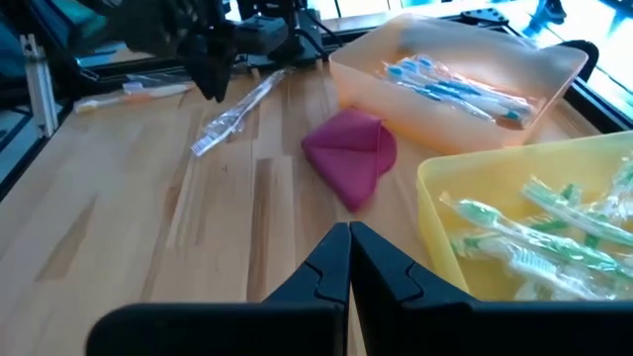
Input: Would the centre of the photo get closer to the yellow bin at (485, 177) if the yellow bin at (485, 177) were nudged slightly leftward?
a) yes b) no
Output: a
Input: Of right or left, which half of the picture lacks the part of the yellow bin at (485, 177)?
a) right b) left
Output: b
